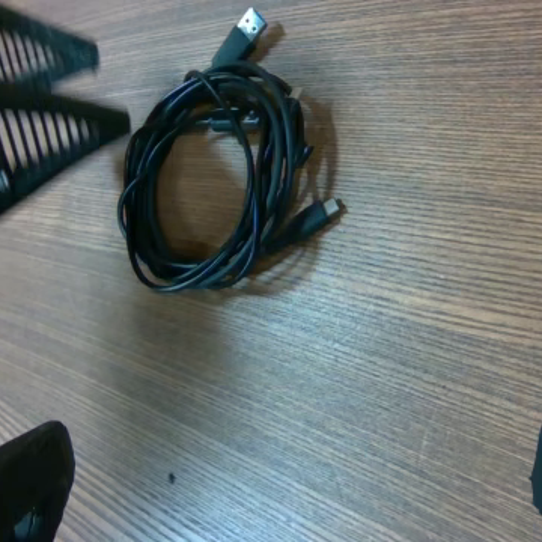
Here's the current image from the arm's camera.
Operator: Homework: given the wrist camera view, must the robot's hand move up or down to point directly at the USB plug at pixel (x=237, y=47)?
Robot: Up
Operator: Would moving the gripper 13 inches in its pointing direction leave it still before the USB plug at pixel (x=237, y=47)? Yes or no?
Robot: No
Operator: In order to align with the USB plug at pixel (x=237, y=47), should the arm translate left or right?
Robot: Left
